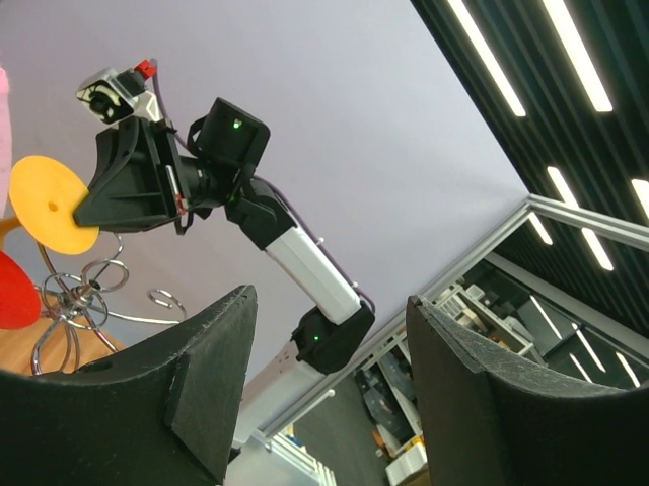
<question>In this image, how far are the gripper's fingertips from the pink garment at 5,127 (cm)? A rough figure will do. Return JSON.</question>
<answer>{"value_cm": 17}</answer>
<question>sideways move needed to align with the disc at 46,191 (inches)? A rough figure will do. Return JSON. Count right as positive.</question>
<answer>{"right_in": -8}</answer>
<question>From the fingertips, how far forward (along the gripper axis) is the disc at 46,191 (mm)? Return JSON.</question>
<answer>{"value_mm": 121}</answer>
